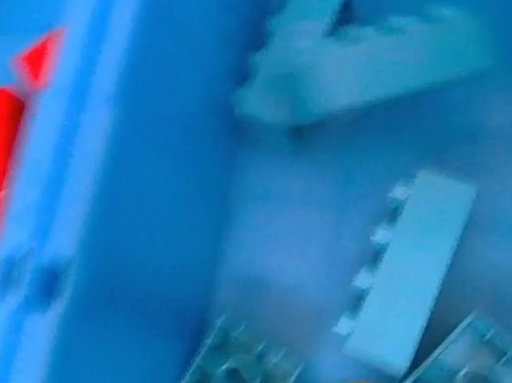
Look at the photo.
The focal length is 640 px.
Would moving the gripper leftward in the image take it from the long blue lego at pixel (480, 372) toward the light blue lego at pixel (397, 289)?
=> yes
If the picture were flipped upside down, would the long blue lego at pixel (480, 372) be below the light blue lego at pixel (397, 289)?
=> no
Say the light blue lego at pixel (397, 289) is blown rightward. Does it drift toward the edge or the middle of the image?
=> the edge
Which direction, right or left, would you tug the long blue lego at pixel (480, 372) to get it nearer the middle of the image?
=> left
